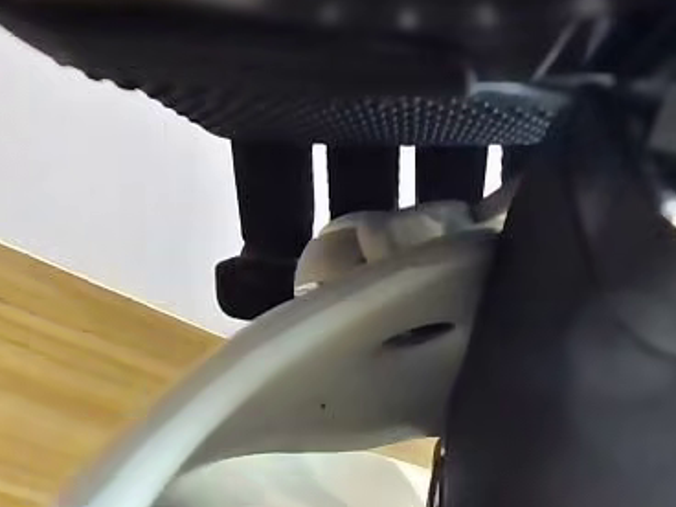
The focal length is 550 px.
camera-to-surface at x=326, y=394 distance (millimeters) = 79
depth at the surface at x=186, y=454 (millimeters) = 62
the surface at x=463, y=0 range from camera (millimeters) = 46
